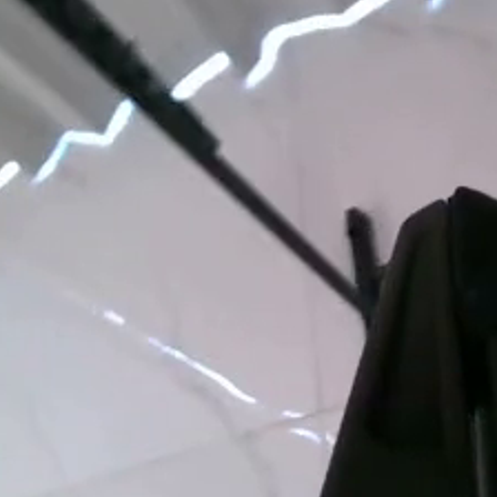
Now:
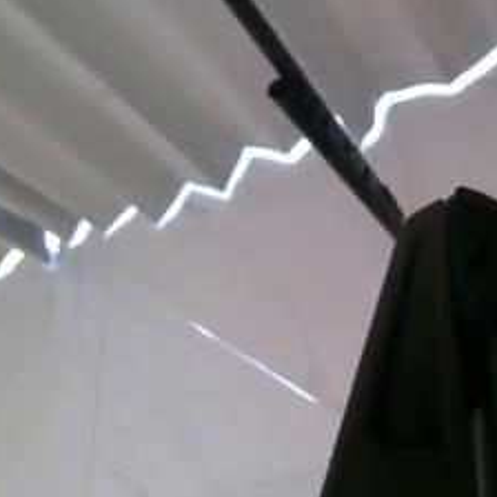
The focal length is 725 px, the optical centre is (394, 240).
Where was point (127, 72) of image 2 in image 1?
out of view
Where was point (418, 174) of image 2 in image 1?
[306, 127]
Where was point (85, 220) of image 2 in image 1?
out of view
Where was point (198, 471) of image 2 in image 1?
[47, 462]
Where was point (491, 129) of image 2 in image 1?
[387, 76]
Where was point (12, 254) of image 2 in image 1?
out of view
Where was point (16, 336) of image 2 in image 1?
out of view
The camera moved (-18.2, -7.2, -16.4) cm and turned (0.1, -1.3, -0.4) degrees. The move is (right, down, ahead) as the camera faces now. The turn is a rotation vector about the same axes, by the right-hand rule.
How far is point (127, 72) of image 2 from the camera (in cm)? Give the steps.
In image 1: out of view, so can't triangulate
Depth by eye ≈ 143.5 cm
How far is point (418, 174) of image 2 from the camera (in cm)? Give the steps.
In image 1: (306, 127)
Lens distortion: small
With the camera's turn undone = (306, 127) rotated by (-0.1, 1.3, 0.4) degrees = (323, 128)
Parallax in x = 323 - 418 = -95 px
Pixels from centre = 323 - 394 = -71 px
Depth = (focal length * move right - pixels from centre * move ahead) / parallax = (725 * (-18.2) - (-71) * (-16.4)) / (-95) = (-13195 - 1164.4) / (-95) = -14359.4 / (-95) = 151.2 cm
